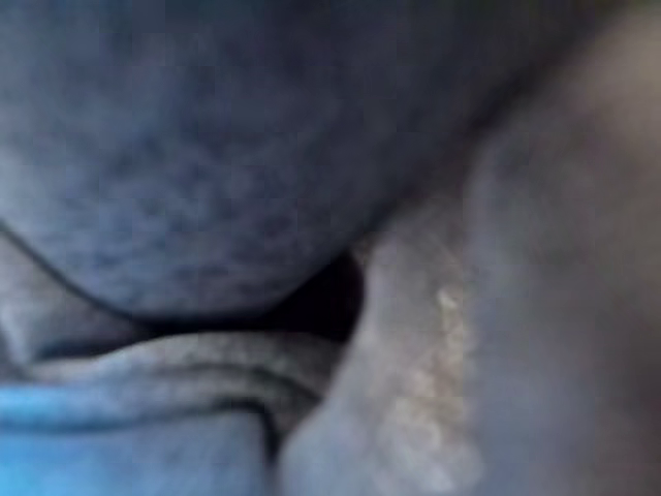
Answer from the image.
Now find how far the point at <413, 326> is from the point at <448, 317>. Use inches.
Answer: 0.3
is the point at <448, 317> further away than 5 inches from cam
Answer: nope
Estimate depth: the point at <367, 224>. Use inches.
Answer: 2.7
